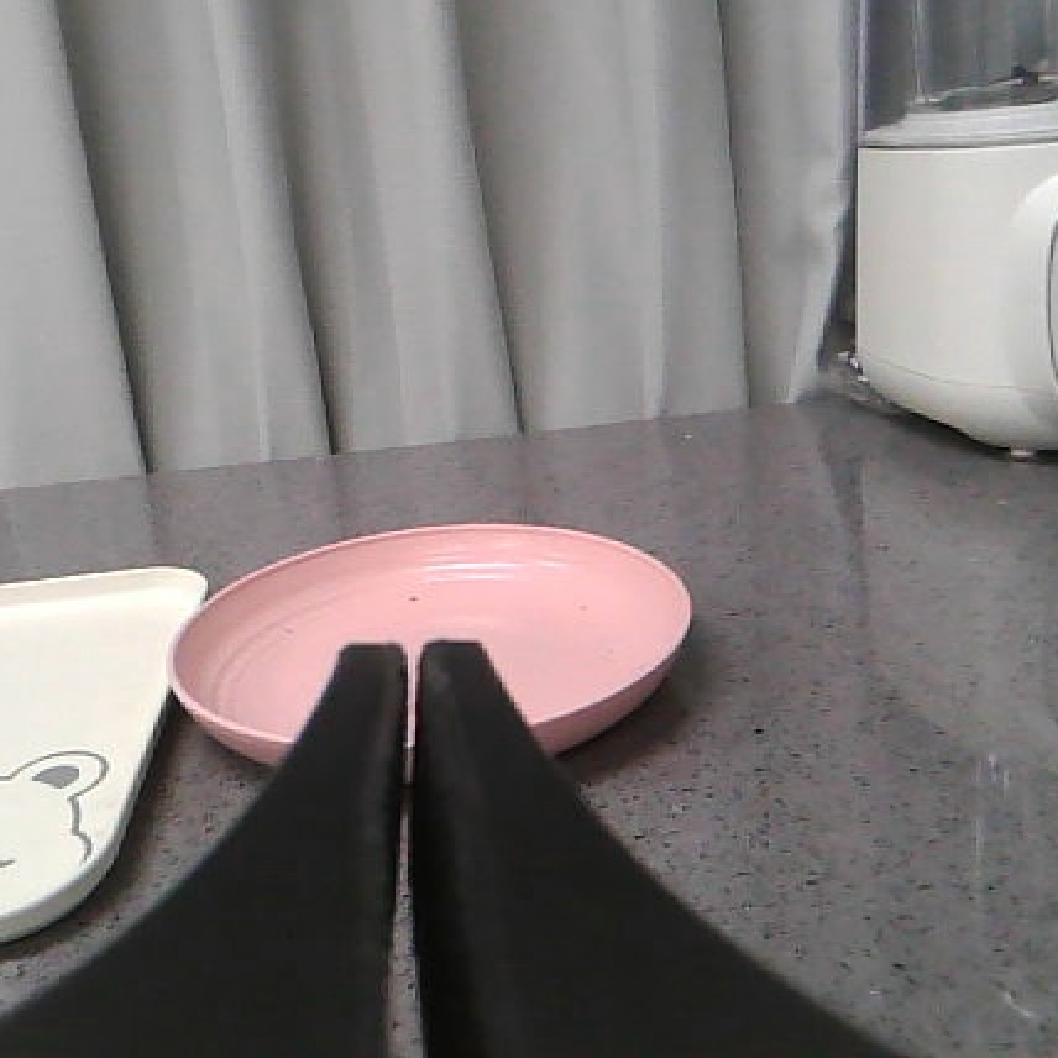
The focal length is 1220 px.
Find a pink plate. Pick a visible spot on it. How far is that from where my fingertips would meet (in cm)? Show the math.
Where the fingertips would meet: pixel (416, 732), depth ≈ 12.0 cm
Pink plate: pixel (577, 614), depth ≈ 50.8 cm
Ahead = object depth − fingertip depth = 50.8 − 12.0 = 38.8 cm
Right of the fingertips ≈ 6.7 cm
Down from the fingertips ≈ 4.8 cm
Total distance = √(ahead² + right² + down²) = √(38.8² + 6.7² + 4.8²) = 39.7 cm
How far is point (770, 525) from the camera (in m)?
0.611
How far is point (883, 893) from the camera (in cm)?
33.1
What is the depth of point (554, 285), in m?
0.831
